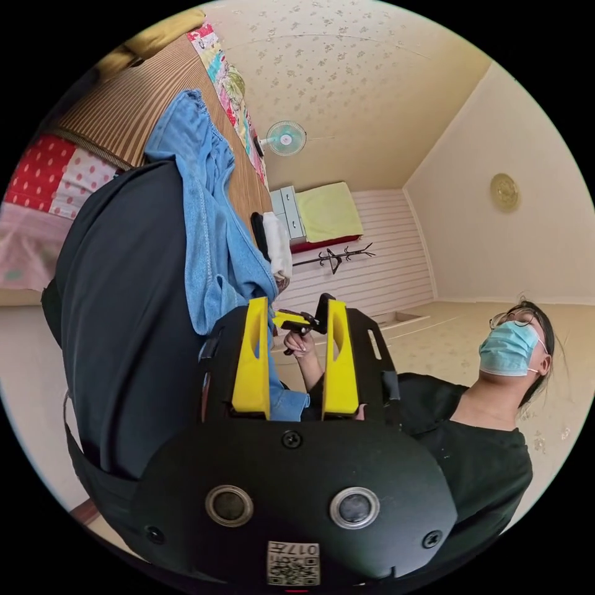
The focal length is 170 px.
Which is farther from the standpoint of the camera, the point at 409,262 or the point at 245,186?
the point at 409,262

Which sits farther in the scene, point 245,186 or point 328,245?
point 328,245

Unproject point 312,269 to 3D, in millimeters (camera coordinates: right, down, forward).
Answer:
(201, -683, 3418)

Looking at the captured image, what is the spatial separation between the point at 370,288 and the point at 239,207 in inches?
126.26

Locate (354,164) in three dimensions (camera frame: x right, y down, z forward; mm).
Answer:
(927, -2479, 2440)

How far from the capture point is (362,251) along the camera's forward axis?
3.268 m

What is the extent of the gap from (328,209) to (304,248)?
34.69 inches

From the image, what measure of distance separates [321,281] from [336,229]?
1048mm

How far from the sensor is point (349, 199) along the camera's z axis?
116.56 inches

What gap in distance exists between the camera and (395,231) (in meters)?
3.327

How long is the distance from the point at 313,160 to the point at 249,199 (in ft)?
7.340

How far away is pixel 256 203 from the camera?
1.027 m

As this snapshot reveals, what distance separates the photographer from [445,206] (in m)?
2.284

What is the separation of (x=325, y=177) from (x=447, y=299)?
350.4cm

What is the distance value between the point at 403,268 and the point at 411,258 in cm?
33.1

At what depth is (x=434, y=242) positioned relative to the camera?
2981 mm

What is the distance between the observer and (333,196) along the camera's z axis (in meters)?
2.960

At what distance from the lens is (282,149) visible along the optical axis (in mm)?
1507

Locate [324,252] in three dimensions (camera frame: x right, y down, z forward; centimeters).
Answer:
(44.1, -101.4, 332.3)

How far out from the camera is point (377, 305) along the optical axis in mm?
3451
